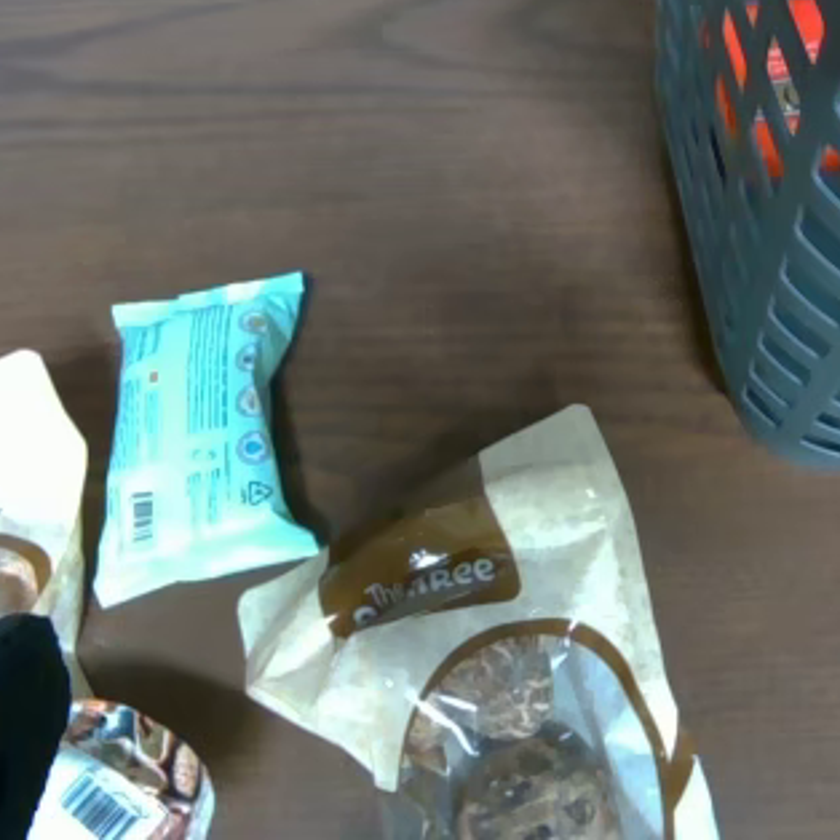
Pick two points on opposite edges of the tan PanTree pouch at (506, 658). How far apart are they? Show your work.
Actual span ≈ 12.6 cm
Edges: (290, 719), (651, 619)
Span in the image = √((651 - 290)² + (719 - 619)²) = 375 px
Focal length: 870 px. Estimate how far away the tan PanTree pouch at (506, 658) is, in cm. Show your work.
Depth = focal length · actual span / span in the image = 870 · 12.6 / 375 = 29.2 cm
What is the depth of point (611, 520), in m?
0.298
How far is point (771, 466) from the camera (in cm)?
35.2
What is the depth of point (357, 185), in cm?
42.6
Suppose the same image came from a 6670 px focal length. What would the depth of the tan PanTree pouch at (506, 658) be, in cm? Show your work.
Depth = focal length · actual span / span in the image = 6670 · 12.6 / 375 = 224.1 cm
